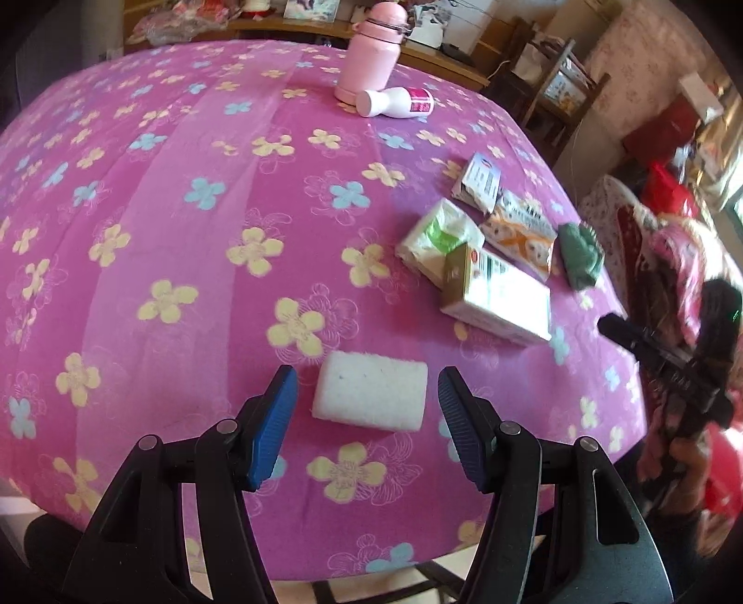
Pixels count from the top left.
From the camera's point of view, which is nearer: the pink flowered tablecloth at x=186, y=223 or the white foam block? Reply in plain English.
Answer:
The white foam block sits closer.
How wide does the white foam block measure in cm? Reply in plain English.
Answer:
Something like 3.9 centimeters.
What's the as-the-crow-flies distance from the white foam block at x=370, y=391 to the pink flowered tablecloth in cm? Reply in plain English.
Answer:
approx 18.3 centimeters
